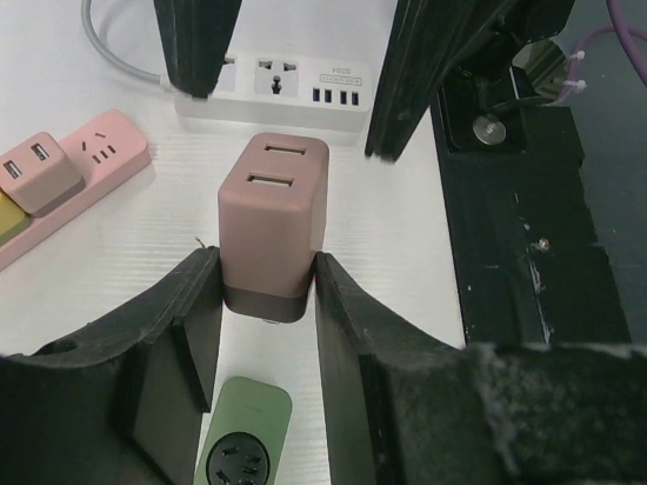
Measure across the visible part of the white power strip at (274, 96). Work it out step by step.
Actual size ~ 5.5 cm
Opposite edges: (272, 123), (278, 54)
Size in pixels = sqrt((278 - 272)**2 + (123 - 54)**2) = 69 px
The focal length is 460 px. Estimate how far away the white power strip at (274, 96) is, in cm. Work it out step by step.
Distance = focal length * actual size / size in pixels = 460 * 5.5 / 69 = 36.7 cm
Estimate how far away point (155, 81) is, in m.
0.37
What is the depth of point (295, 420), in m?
0.30
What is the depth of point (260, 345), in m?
0.32
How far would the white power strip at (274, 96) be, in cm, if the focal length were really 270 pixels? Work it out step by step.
Distance = focal length * actual size / size in pixels = 270 * 5.5 / 69 = 21.5 cm
